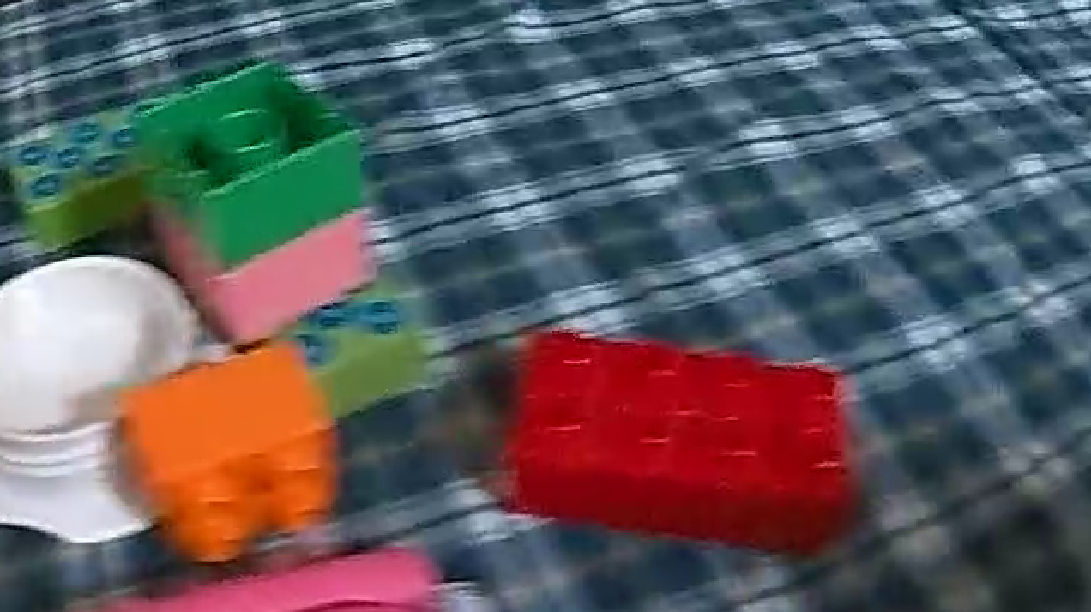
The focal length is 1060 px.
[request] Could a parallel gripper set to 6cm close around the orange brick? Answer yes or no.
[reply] yes
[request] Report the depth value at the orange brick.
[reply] 17.3cm
